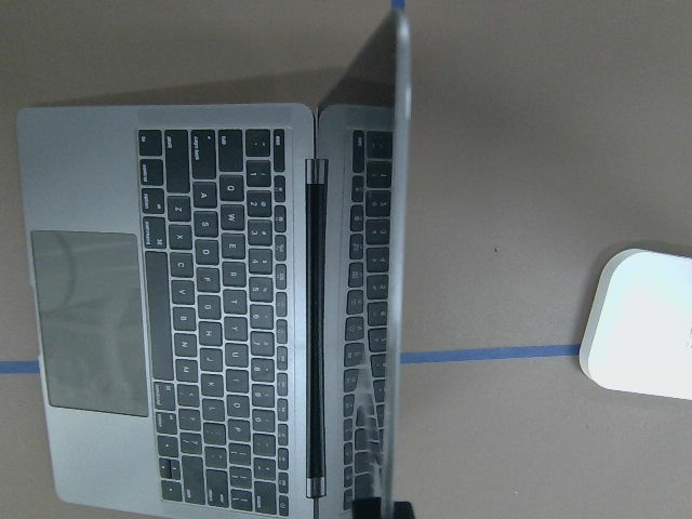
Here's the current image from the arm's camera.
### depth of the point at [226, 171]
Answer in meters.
0.353 meters

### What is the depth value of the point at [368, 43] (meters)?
0.356 meters

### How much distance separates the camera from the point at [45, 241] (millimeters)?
364 millimeters

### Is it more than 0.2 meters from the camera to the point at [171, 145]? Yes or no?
yes

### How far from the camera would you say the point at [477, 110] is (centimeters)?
37.2 centimeters

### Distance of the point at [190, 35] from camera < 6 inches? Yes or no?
no

